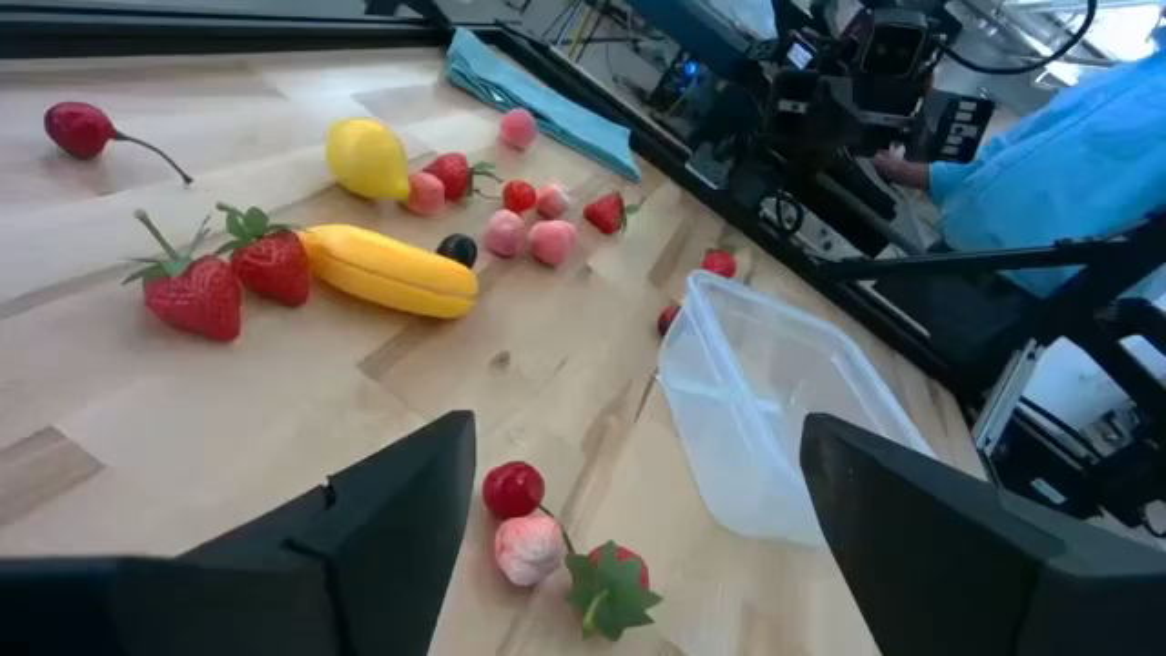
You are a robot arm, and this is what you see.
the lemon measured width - 2 inches
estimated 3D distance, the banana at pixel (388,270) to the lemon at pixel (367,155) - 5 inches
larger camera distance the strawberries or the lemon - the lemon
